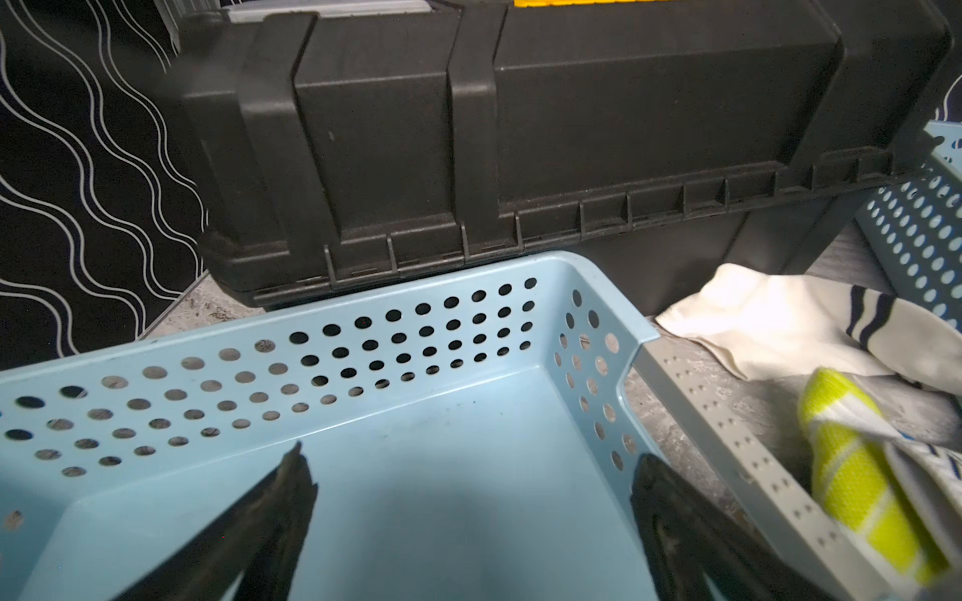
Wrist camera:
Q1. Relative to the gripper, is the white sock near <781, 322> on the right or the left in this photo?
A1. Right.

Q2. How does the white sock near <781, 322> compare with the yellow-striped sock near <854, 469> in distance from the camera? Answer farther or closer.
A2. Farther.

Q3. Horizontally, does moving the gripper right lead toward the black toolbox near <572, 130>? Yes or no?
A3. Yes.

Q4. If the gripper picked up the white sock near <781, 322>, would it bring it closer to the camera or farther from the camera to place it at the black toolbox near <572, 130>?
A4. Closer.

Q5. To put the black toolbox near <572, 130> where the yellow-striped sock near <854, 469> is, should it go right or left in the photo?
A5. Right.

